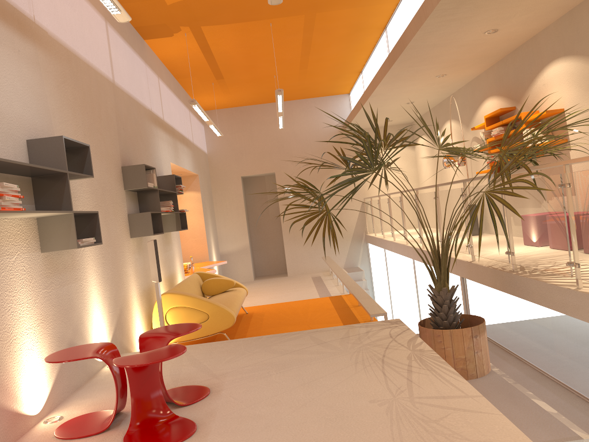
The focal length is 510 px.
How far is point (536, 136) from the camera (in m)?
6.310
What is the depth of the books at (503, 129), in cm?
730.1
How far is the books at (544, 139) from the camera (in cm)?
624.8
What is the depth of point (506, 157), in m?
7.250
